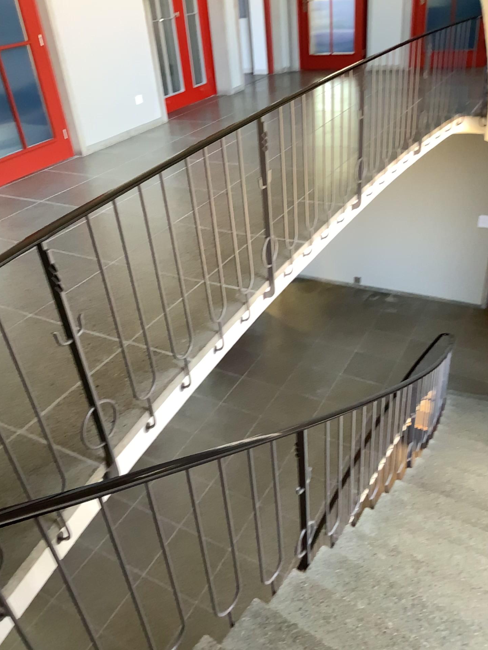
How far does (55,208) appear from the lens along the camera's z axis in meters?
4.43

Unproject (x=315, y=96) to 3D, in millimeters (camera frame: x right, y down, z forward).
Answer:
(432, -1385, 3274)

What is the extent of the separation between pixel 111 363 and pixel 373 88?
2.79 meters

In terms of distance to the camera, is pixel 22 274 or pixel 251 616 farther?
pixel 22 274

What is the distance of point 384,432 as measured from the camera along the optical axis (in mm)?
3395

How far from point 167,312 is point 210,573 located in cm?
135

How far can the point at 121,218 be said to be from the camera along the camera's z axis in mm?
3993

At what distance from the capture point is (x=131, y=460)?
2.20 metres

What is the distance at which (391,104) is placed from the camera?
4092mm

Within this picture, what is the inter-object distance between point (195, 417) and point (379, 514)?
4.74 ft

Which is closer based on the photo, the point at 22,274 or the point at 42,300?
the point at 42,300

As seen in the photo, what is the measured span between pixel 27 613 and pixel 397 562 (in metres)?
1.84

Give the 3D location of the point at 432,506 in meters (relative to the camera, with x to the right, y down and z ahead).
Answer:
(1.25, 1.20, 3.61)

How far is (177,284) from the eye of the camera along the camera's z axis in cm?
259

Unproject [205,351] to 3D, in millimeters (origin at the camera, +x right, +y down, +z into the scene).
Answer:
(-190, 130, 2692)

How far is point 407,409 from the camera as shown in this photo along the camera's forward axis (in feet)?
12.8

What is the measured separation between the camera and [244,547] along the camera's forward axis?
2.09 meters

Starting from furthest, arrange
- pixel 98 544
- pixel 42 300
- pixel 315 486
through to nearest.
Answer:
pixel 42 300 > pixel 315 486 > pixel 98 544

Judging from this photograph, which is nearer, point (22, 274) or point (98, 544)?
point (98, 544)

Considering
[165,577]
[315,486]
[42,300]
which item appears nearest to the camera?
[165,577]

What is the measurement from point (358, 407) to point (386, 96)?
2485 mm

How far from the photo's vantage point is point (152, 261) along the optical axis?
2558 mm

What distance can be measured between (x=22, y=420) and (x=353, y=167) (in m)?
2.84
